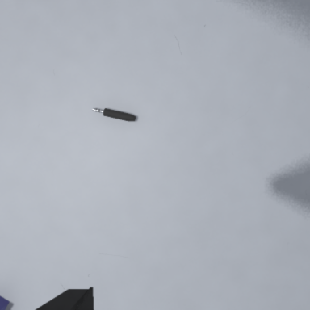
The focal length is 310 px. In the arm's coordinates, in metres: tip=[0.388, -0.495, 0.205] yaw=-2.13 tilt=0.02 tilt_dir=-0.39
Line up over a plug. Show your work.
Plug: at (116, 115)
Spot straight below the gripper: (203, 185)
Error right in the image ≈ -0.097 m
Error up in the image ≈ 0.082 m
Image right, in the arm's axes = (cos(yaw), sin(yaw)) = (cos(-2.13), sin(-2.13)) = (-0.531, -0.848)
Image up, in the arm's axes = (-sin(yaw), cos(yaw)) = (0.848, -0.531)
Move = error right × image right + error up × image up = -0.097 × (-0.531, -0.848) + 0.082 × (0.848, -0.531) = (0.121, 0.039) m
Target = tip + move = (0.388, -0.495) + (0.121, 0.039) = (0.509, -0.456) m
Distance to move = √(0.121² + 0.039²) = 0.127 m
Lined up before the move (within 0.02 m)? 0.127 ≥ 0.02, so no
